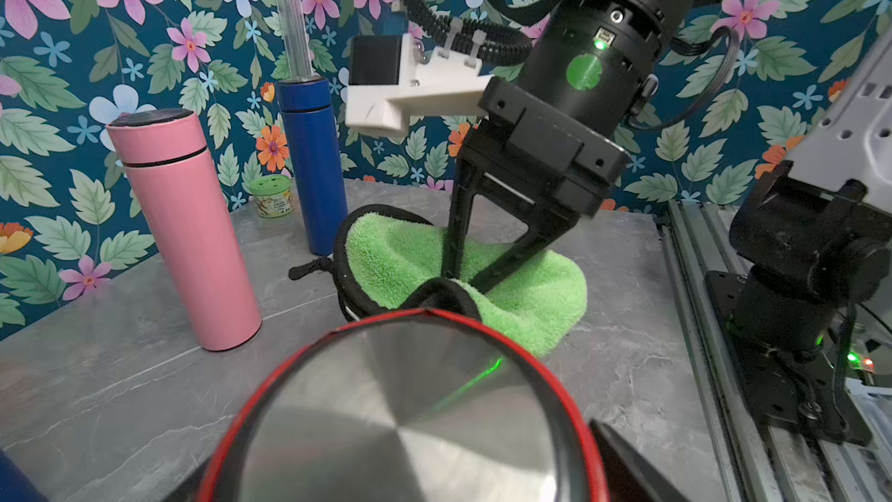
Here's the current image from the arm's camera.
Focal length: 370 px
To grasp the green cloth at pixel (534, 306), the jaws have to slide right.
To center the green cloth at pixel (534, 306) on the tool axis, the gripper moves 2.0in to the right and 1.0in down.
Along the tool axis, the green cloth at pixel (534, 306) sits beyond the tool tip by 3.4in.
